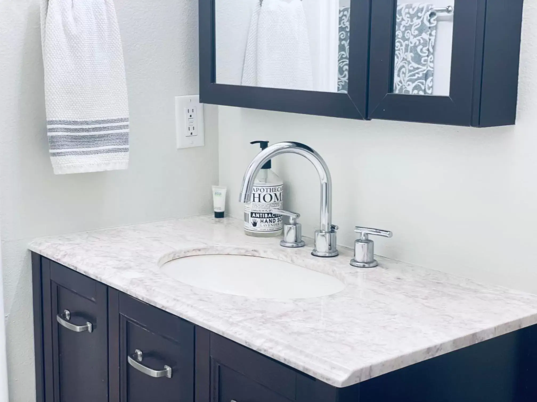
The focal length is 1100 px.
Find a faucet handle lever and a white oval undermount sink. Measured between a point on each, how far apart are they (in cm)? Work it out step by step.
Faucet handle lever: pixel (366, 247), depth ≈ 203.8 cm
White oval undermount sink: pixel (251, 276), depth ≈ 217.5 cm
Gap across the image ≈ 22.6 cm
Depth gap = 217.5 - 203.8 = 13.7 cm
Total distance = √(gap across the image² + depth gap²) = √(22.6² + 13.7²) = 26.4 cm
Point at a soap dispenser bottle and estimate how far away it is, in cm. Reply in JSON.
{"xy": [264, 202], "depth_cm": 224.3}
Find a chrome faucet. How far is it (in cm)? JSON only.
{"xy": [326, 191], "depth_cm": 210.4}
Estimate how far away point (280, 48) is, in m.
2.141
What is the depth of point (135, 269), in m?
2.040
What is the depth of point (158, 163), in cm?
240.9
